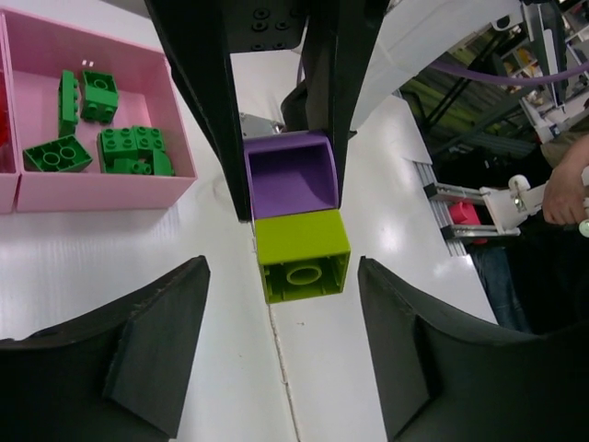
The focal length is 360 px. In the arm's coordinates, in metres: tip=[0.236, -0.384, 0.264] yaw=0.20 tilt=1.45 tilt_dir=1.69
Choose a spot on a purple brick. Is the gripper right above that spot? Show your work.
Purple brick: at (290, 175)
Where the gripper would land: (281, 266)
Gap right in the image ≈ -0.012 m, ignoring height (the point only appears right of the landing spot because of the viewpoint)
Gap up in the image ≈ 0.027 m
Image right, in the arm's axes = (cos(yaw), sin(yaw)) = (cos(0.20), sin(0.20)) = (0.980, 0.199)
Image up, in the arm's axes = (-sin(yaw), cos(yaw)) = (-0.199, 0.980)
Move = gap right × image right + gap up × image up = -0.012 × (0.980, 0.199) + 0.027 × (-0.199, 0.980) = (-0.017, 0.024) m
Target = tip + move = (0.236, -0.384) + (-0.017, 0.024) = (0.219, -0.360) m
Length of the move = √((-0.017)² + 0.024²) = 0.029 m
Lined up (within 0.02 m)? 0.029 ≥ 0.02, so no
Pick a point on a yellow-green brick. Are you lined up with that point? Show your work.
Yellow-green brick: at (302, 256)
Where the gripper would land: (281, 266)
Gap right in the image ≈ -0.008 m, ignoring height (the point only appears right of the landing spot because of the viewpoint)
Gap up in the image ≈ -0.008 m, ignoring height (the point only appears above the landing spot because of the viewpoint)
Image right, in the arm's axes = (cos(yaw), sin(yaw)) = (cos(0.20), sin(0.20)) = (0.980, 0.199)
Image up, in the arm's axes = (-sin(yaw), cos(yaw)) = (-0.199, 0.980)
Move = gap right × image right + gap up × image up = -0.008 × (0.980, 0.199) + (-0.008) × (-0.199, 0.980) = (-0.006, -0.009) m
Target = tip + move = (0.236, -0.384) + (-0.006, -0.009) = (0.230, -0.393) m
Length of the move = √((-0.006)² + (-0.009)²) = 0.011 m
Lined up (within 0.02 m)? 0.011 < 0.02, so yes
